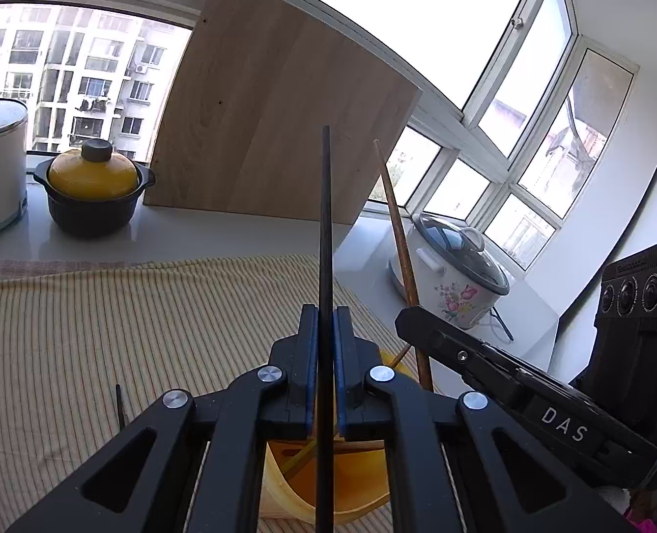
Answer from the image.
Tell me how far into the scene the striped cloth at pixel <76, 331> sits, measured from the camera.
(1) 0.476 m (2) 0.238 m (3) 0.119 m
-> (2) 0.238 m
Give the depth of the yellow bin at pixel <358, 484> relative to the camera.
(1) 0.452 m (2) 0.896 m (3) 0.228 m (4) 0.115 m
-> (3) 0.228 m
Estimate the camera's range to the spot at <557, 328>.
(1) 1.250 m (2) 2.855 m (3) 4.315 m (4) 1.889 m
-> (1) 1.250 m
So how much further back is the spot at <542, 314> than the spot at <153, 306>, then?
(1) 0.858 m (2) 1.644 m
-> (1) 0.858 m
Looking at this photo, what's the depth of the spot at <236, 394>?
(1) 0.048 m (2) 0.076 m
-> (2) 0.076 m
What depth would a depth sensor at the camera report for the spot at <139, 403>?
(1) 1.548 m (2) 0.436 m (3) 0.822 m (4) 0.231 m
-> (4) 0.231 m
